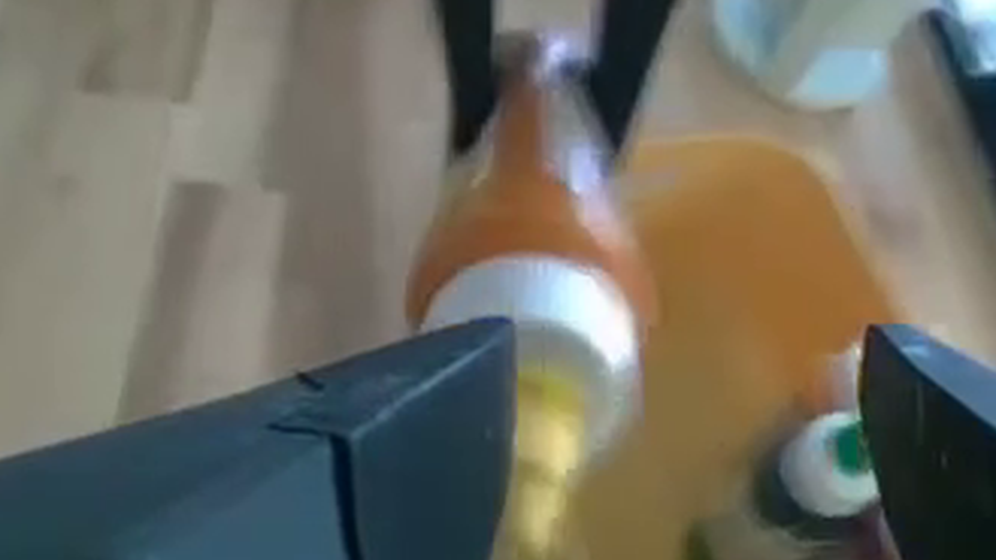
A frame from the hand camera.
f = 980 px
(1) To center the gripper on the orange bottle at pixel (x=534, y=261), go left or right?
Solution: left
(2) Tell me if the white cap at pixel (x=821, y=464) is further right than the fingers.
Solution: yes
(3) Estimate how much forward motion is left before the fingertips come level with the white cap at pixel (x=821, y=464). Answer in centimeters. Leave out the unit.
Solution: 15.0
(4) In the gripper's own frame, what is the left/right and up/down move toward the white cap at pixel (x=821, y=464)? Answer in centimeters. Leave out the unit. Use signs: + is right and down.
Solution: 5.3, 12.3
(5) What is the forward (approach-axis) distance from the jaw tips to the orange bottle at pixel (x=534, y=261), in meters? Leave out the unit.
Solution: 0.019
